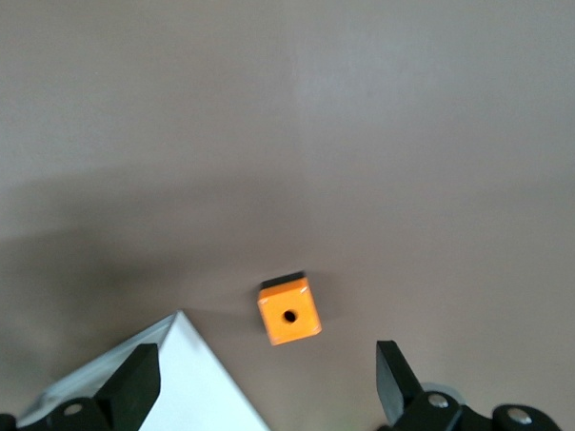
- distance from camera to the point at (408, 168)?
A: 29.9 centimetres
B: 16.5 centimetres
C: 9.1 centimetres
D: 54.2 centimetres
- D
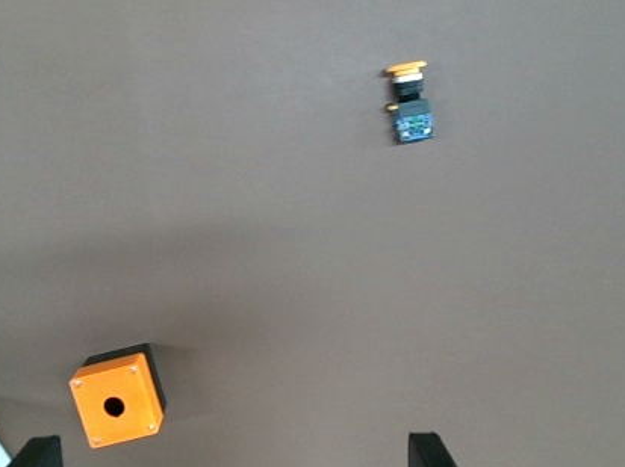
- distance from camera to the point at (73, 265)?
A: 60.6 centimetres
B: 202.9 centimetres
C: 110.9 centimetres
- A
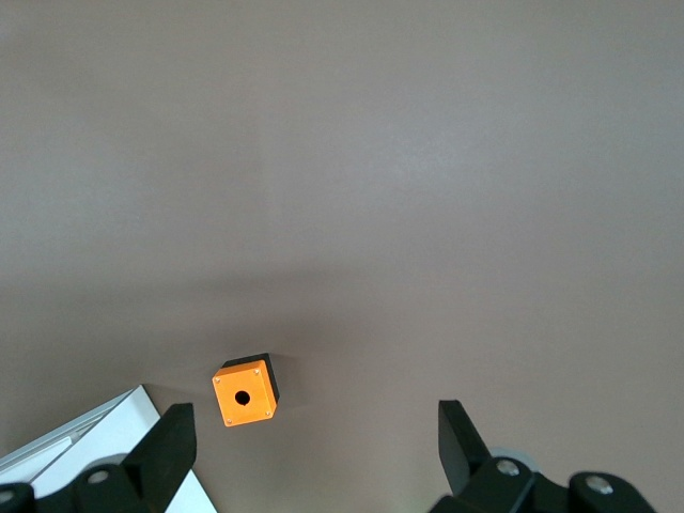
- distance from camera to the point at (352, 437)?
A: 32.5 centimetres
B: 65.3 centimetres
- B
